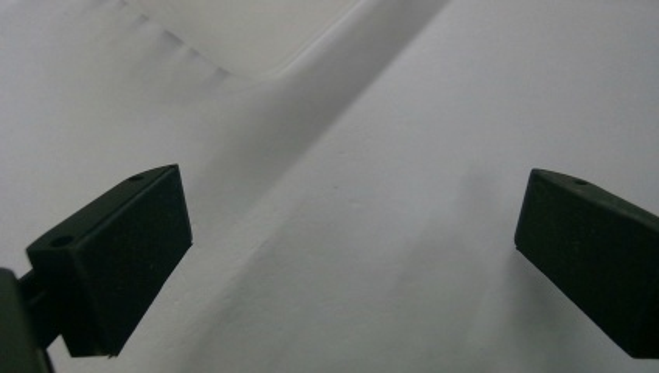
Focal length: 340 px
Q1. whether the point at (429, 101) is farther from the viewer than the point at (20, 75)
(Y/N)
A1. N

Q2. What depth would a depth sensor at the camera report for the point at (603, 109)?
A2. Roughly 12 centimeters

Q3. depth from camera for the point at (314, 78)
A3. Roughly 15 centimeters

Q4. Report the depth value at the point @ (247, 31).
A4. Roughly 14 centimeters

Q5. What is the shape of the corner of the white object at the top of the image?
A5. Rounded

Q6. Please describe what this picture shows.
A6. The picture shows two dark gripper fingers held apart over a plain, pale surface, with part of a white object with a rounded corner visible at the top.

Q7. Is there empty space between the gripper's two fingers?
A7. Yes, the space between the two fingers is empty.

